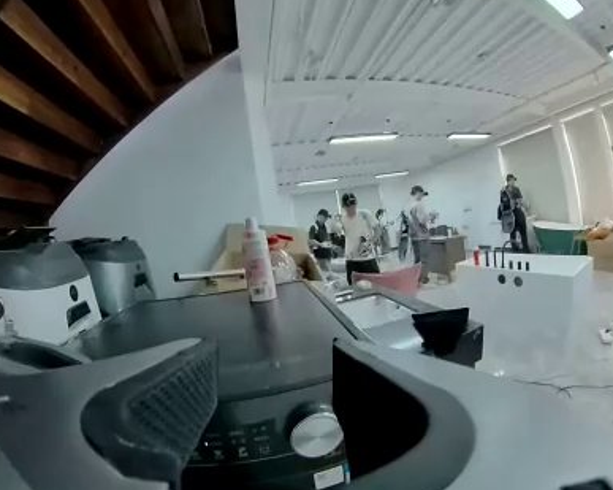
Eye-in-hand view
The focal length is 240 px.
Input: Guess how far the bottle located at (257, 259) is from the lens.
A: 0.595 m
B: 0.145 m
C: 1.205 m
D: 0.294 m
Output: A: 0.595 m
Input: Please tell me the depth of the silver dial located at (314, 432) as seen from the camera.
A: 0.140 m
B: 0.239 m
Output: B: 0.239 m
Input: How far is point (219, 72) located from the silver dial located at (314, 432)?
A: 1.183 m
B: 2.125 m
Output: B: 2.125 m
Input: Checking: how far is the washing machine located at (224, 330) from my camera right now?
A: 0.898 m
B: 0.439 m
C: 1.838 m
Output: B: 0.439 m
